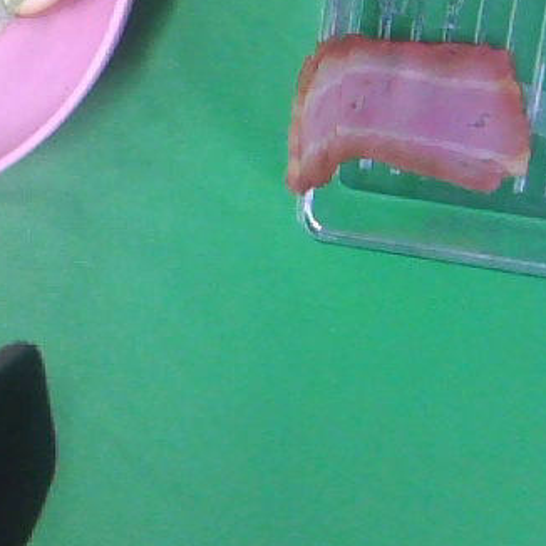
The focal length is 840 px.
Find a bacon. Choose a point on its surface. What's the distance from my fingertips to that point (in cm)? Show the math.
Where the fingertips would meet: at (357, 390), depth ≈ 12.0 cm
Bacon: at (424, 109), depth ≈ 28.8 cm
Forward = object depth - fingertip depth = 28.8 - 12.0 = 16.8 cm
Right of the fingertips ≈ 2.4 cm
Down from the fingertips ≈ -5.3 cm
Straight-line distance = √(forward² + right² + down²) = √(16.8² + 2.4² + (-5.3)²) = 17.8 cm
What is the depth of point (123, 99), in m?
0.300
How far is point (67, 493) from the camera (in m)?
0.327
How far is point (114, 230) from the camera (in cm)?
30.8
